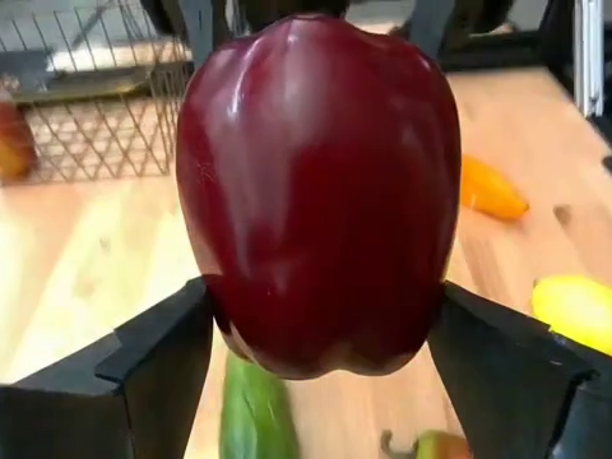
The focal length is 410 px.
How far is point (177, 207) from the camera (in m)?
0.432
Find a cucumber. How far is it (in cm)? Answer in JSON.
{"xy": [259, 437], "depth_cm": 23.8}
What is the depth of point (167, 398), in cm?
7.5
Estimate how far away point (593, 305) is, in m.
0.265
